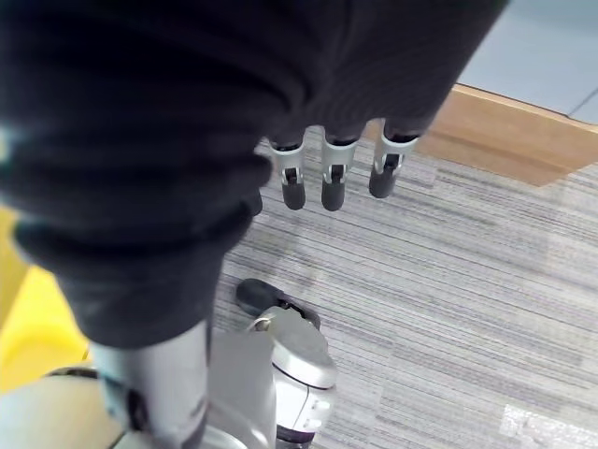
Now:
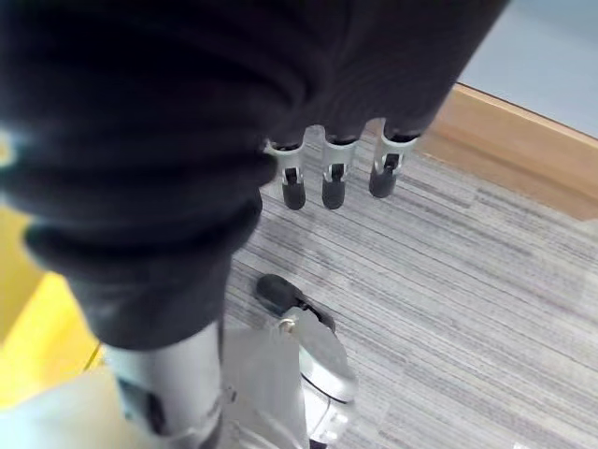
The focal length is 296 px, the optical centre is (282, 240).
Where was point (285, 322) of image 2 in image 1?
[261, 321]
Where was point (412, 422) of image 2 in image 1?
[406, 401]
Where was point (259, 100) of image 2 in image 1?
on the gripper
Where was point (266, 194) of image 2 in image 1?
hidden
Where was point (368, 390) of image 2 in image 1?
[360, 377]
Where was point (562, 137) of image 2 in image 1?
[506, 109]
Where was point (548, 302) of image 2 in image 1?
[517, 267]
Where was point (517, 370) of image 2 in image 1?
[497, 336]
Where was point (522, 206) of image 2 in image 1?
[481, 179]
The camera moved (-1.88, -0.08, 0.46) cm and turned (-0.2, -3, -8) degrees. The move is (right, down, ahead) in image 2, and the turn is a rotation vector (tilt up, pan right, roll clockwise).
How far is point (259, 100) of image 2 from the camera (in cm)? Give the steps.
In image 1: it moves with the camera, so can't triangulate
Depth ~ 6.0 cm
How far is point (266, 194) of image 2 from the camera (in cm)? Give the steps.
In image 1: hidden, so can't triangulate
Depth ~ 61.0 cm
